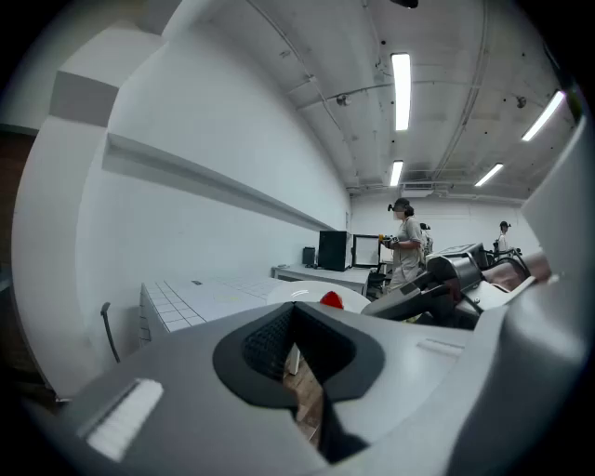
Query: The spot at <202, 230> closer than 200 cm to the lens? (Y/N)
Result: Y.
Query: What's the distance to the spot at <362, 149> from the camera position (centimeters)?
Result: 265.1 cm.
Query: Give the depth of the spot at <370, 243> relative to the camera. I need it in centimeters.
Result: 181.8 cm.
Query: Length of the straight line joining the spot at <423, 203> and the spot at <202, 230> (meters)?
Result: 5.921 m.
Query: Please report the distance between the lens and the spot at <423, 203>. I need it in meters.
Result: 3.794 m.
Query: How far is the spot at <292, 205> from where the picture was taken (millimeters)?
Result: 1573 mm.
